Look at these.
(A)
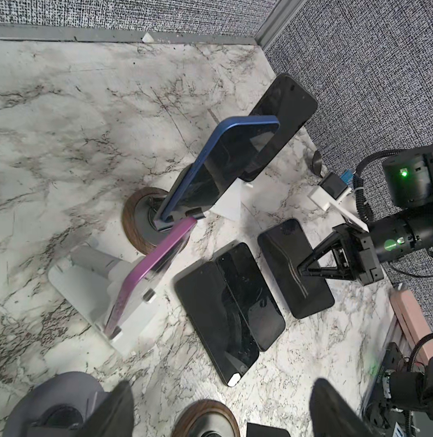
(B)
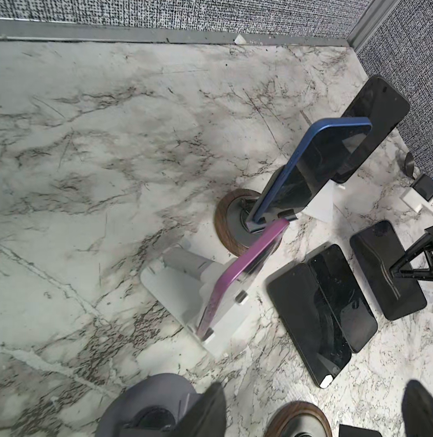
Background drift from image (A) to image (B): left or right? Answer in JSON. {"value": "right"}
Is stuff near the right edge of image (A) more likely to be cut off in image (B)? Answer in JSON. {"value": "yes"}
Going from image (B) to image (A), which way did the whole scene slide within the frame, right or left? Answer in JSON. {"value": "left"}
